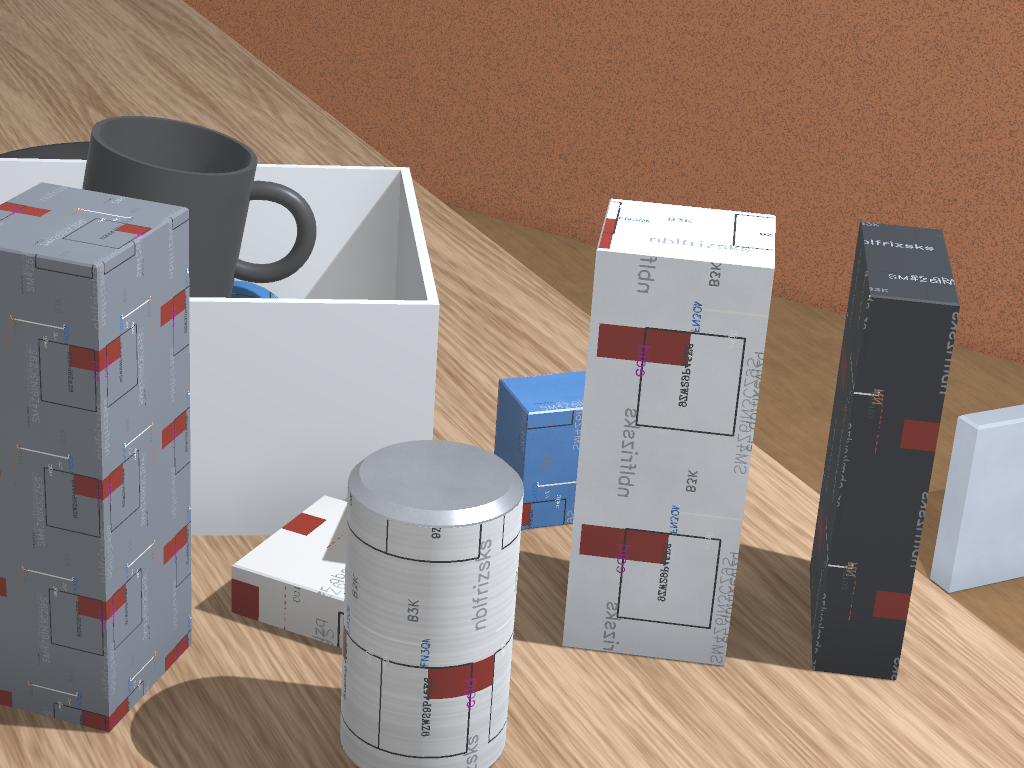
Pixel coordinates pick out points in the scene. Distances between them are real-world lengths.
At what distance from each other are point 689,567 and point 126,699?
240 millimetres

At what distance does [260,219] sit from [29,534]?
355mm

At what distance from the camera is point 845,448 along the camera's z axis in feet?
2.619

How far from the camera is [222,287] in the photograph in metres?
0.982

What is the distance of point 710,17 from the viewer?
3.488 meters

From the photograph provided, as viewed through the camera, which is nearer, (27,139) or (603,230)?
(603,230)

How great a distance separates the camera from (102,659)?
75.5 centimetres

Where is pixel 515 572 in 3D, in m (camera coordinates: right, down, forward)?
(0.001, 0.071, 0.732)

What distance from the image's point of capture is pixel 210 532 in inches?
36.16

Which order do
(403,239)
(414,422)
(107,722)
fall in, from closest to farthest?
(107,722)
(414,422)
(403,239)

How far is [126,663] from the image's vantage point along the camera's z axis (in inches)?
30.36

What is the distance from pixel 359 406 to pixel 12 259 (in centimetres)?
23.7

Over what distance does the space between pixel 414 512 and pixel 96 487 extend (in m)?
0.123

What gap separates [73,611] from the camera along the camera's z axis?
750 mm

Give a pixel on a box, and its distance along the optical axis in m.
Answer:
(93, 451), 0.718 m

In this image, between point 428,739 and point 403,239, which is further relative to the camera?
point 403,239

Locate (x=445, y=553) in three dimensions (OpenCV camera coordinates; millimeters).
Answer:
(-24, 62, 701)

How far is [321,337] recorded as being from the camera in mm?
883
